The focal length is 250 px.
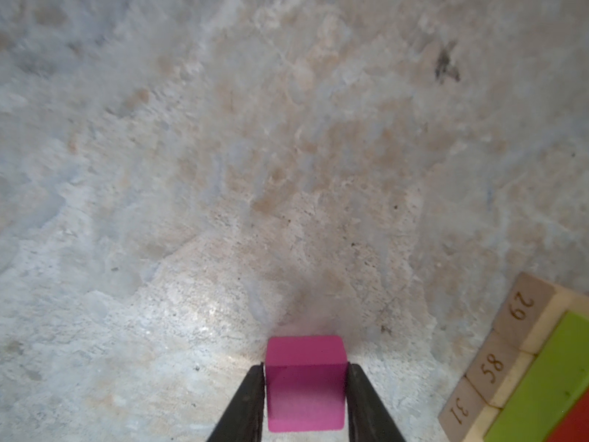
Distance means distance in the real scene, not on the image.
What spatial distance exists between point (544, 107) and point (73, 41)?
150mm

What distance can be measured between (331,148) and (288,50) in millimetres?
30

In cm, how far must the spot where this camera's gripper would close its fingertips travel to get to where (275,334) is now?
1.9

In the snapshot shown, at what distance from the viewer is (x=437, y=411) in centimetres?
10.8

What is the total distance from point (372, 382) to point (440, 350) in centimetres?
3.2

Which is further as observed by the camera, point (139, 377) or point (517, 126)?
point (139, 377)

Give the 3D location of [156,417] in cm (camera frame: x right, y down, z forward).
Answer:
(-6.2, 8.2, 10.8)

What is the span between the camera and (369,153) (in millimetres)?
86

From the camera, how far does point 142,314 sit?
0.322 ft

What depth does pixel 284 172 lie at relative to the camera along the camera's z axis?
0.286 feet

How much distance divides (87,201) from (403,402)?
0.489ft

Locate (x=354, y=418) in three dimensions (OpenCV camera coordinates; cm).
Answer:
(1.9, 5.8, 7.3)

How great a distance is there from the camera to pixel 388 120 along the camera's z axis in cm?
8.4

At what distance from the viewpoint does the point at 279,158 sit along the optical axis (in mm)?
86

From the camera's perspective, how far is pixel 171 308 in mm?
98

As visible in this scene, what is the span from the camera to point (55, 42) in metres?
0.08

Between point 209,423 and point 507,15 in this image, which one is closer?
point 507,15

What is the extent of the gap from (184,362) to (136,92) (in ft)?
0.31

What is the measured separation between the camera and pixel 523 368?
85 mm

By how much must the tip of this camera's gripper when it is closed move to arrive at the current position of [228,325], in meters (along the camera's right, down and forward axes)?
(-0.029, -0.017, 0.009)

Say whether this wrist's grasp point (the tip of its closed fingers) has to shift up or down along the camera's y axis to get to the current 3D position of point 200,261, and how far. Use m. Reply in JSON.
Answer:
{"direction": "up", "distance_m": 0.042}

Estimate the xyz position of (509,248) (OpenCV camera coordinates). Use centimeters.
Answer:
(8.4, 1.0, 9.2)

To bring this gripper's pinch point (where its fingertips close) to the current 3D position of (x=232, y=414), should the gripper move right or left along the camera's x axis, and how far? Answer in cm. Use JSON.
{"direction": "left", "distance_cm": 2.0}

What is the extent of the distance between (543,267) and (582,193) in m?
0.03
